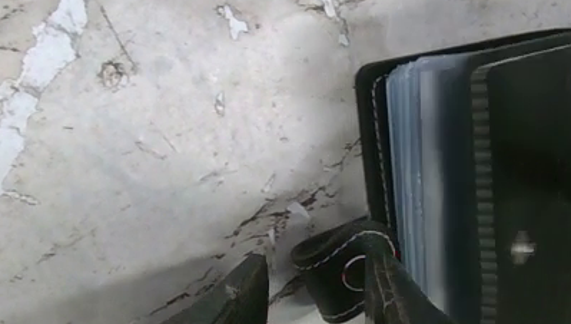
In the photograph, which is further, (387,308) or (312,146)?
(312,146)

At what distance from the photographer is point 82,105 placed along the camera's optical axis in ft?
0.452

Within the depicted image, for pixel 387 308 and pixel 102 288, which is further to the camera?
pixel 102 288

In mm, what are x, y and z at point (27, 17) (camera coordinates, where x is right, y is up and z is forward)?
(-51, 29, 130)

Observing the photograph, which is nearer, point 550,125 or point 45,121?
point 45,121

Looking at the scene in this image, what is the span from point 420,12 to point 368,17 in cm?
1.7

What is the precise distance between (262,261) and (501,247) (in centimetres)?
6.5

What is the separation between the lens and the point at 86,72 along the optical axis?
13.7 centimetres

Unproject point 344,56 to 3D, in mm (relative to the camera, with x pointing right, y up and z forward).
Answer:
(16, 27, 162)

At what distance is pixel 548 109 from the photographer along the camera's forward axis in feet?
0.524

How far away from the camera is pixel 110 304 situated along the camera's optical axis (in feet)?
0.488

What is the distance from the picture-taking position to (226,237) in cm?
15.8

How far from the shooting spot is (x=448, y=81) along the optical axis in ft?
0.487

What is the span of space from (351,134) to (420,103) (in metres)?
0.022

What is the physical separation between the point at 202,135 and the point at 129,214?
0.025 metres

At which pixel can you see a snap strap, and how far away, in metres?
[347, 275], 0.161 metres

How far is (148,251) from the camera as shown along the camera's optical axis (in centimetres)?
15.0

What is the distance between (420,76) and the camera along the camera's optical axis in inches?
6.01
